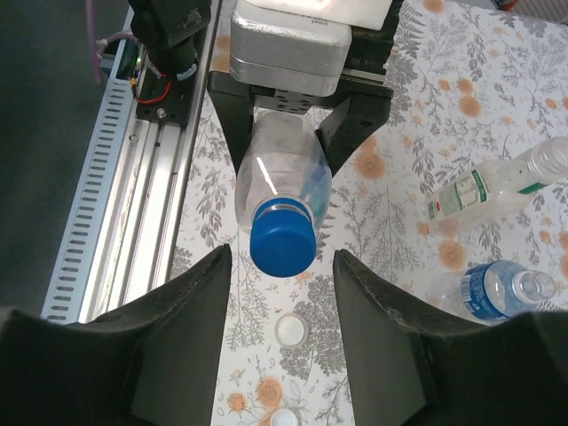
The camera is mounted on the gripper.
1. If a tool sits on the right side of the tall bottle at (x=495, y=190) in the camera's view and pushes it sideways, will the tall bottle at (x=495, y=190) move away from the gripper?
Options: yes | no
no
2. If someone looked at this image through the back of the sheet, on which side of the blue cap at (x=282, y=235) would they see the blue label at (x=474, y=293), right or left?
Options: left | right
left
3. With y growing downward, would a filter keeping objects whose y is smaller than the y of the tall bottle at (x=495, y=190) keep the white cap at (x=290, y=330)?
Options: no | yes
no
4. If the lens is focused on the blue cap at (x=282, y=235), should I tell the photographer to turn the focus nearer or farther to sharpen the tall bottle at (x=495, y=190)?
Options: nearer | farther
farther
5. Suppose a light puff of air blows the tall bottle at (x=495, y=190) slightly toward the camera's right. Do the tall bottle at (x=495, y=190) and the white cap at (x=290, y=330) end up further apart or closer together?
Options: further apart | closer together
further apart
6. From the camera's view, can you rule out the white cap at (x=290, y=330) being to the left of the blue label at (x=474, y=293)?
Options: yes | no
no
